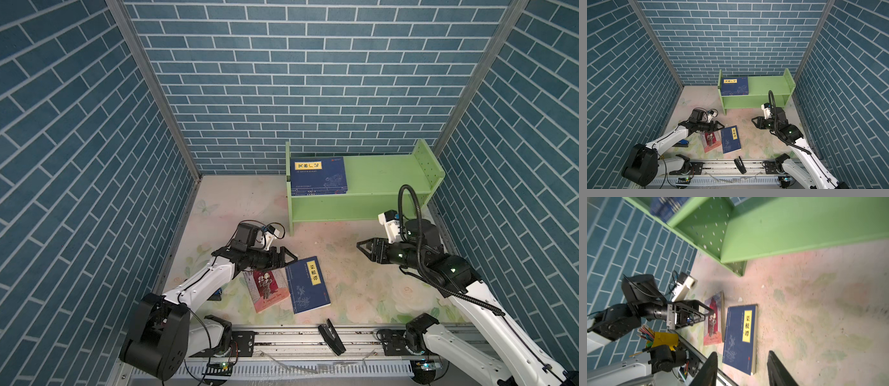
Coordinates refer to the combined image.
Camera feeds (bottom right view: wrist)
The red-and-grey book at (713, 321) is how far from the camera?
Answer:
456 millimeters.
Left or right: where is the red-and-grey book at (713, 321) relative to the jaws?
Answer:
Left.
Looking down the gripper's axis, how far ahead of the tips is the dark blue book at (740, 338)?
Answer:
198 millimeters.
